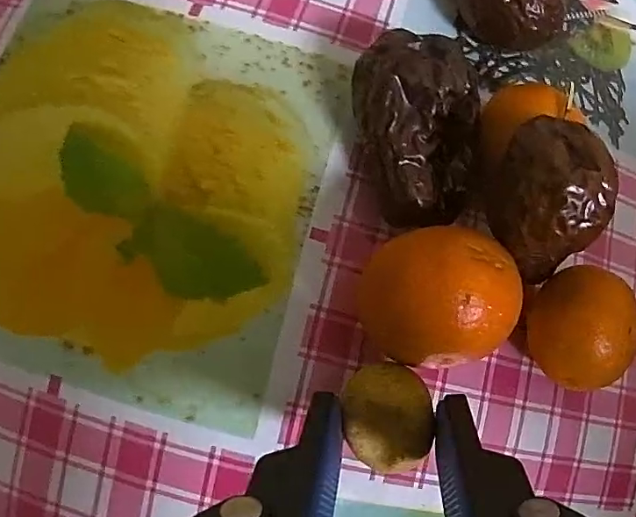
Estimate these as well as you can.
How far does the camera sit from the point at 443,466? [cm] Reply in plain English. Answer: The camera sees the point at 443,466 at a depth of 10.2 cm.
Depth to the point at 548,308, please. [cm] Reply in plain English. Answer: The picture puts the point at 548,308 at a depth of 13.3 cm.
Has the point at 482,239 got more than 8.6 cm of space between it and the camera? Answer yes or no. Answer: yes
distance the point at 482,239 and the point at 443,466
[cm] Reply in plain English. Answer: The segment joining the point at 482,239 and the point at 443,466 has a length of 5.2 cm.
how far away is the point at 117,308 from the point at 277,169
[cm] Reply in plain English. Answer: Straight-line distance, the point at 277,169 to the point at 117,308: 5.8 cm.
